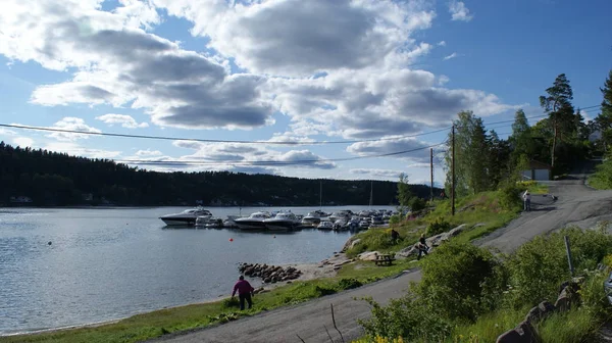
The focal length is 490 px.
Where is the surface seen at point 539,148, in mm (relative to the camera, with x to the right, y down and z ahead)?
(37254, -3668, 78250)

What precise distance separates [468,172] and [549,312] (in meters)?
58.8

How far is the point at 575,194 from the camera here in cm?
4419

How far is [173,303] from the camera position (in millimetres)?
29641

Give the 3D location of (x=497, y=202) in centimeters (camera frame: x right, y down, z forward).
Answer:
(1638, 267, 4194)

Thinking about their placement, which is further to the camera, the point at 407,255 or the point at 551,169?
the point at 551,169

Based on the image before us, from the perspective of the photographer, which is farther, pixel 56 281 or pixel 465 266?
pixel 56 281

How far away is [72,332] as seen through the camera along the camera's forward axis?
20766 millimetres

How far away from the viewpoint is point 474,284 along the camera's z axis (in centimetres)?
1062

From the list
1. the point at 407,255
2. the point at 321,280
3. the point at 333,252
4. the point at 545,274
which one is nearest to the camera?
the point at 545,274

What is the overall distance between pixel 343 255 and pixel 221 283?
534 inches

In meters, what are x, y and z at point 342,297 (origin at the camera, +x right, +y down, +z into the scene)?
(1.33, 4.64, 18.03)

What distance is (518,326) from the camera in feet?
21.9

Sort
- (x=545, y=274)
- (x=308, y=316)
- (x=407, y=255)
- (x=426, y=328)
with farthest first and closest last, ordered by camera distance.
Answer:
1. (x=407, y=255)
2. (x=308, y=316)
3. (x=545, y=274)
4. (x=426, y=328)

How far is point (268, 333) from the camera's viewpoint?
1349 centimetres

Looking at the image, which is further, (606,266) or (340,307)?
(340,307)

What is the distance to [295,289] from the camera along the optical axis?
23.8m

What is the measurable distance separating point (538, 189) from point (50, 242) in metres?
57.4

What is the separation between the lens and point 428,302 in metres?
9.33

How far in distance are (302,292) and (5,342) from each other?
11.8m

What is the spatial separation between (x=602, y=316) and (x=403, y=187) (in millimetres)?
59434

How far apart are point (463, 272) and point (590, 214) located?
82.2 feet

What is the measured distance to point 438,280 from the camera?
10562 millimetres
